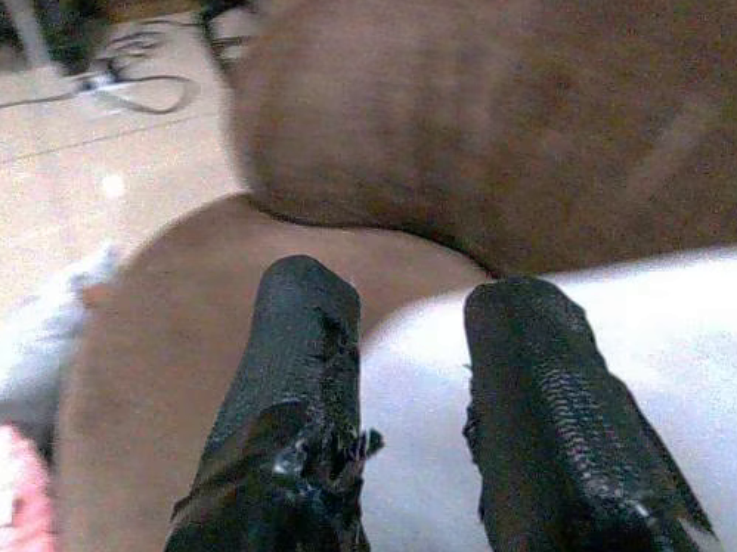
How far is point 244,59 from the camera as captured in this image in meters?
0.670

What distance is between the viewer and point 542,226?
2.002 ft

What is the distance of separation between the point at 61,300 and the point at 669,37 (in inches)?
26.77

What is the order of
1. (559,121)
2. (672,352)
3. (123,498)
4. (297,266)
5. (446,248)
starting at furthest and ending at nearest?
(446,248) → (559,121) → (123,498) → (672,352) → (297,266)

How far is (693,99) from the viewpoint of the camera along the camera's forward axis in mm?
499

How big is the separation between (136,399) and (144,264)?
191 millimetres

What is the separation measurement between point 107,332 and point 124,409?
4.04 inches

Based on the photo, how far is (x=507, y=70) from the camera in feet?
1.975

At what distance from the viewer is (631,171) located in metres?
0.535

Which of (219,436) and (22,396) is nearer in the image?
(219,436)

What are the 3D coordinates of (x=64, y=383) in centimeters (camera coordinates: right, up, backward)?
(-30.2, -10.6, -60.4)

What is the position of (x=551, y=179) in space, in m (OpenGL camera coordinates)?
(0.182, 0.096, -0.593)

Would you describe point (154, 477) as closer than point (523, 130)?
Yes

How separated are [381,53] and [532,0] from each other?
0.160m

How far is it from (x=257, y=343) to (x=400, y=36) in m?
0.607

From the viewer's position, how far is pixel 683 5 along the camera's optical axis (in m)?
0.511

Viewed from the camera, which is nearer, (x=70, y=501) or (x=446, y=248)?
(x=70, y=501)

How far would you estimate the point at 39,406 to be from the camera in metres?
0.615

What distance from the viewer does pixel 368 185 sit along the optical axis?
0.706 meters

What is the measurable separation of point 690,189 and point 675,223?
0.030 meters

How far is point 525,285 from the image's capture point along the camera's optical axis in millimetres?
89

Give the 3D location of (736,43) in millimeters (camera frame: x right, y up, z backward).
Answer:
(302, 191, -482)

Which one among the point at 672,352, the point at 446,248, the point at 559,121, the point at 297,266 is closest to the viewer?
the point at 297,266
